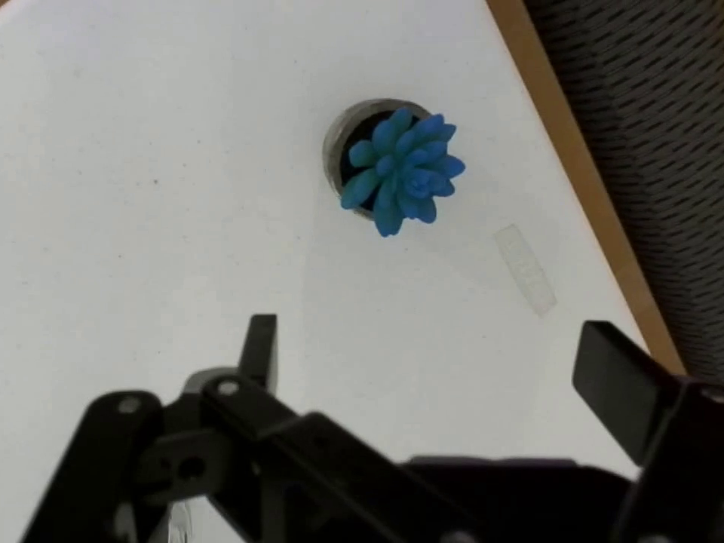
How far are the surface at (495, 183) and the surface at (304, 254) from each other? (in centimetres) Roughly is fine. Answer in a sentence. The vector from the surface at (495, 183) to the surface at (304, 254) has a length of 13 cm.
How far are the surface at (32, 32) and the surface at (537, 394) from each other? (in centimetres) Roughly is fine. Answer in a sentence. The vector from the surface at (32, 32) to the surface at (537, 394) has a length of 40 cm.
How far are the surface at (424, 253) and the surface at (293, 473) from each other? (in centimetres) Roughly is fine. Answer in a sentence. The vector from the surface at (424, 253) to the surface at (293, 473) has a length of 29 cm.
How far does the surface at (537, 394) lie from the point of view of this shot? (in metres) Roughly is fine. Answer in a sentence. Seen from the camera, the surface at (537, 394) lies at a depth of 0.43 m.
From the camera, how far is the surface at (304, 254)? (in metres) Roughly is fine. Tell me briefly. The surface at (304, 254) is at a depth of 0.34 m.
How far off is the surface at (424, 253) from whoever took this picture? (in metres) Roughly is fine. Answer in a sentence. The camera sees the surface at (424, 253) at a depth of 0.36 m.
